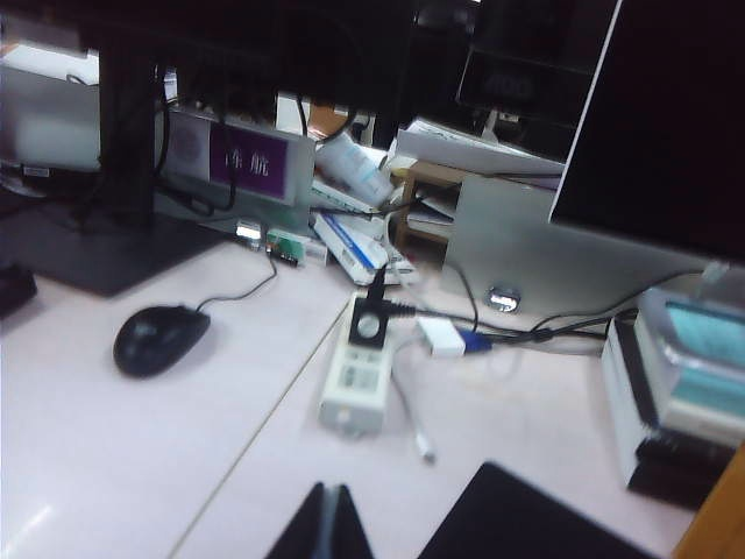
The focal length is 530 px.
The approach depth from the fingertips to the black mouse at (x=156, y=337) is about 13 inches.
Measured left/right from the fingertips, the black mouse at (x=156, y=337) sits 8 inches left.
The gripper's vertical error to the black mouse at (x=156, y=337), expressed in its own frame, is 8 inches down.
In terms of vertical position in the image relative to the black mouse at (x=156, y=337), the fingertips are further down.
